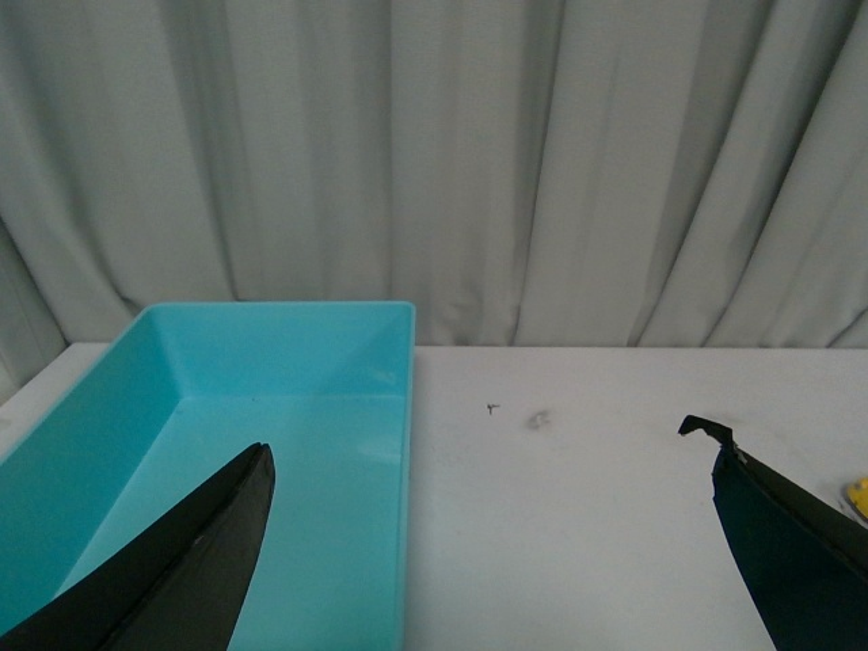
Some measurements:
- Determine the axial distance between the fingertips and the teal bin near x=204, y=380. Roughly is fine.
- roughly 33 cm
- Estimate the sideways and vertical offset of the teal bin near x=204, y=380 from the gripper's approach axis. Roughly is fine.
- 22 cm to the left / 21 cm down
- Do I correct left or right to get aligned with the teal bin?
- left
